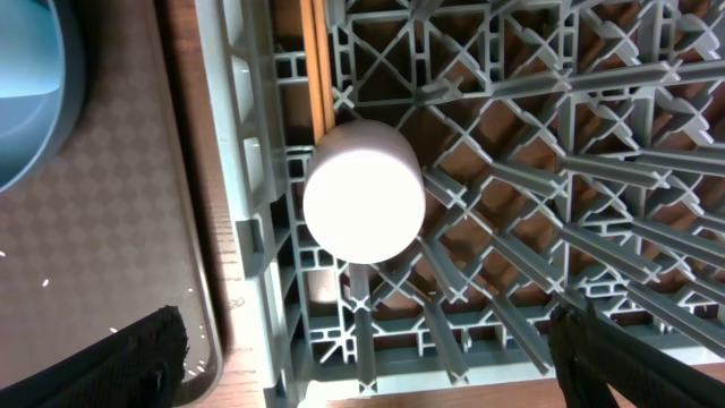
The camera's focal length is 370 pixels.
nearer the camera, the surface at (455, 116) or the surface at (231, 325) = surface at (455, 116)
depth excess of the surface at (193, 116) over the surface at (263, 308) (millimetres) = 70
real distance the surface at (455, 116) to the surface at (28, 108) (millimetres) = 298
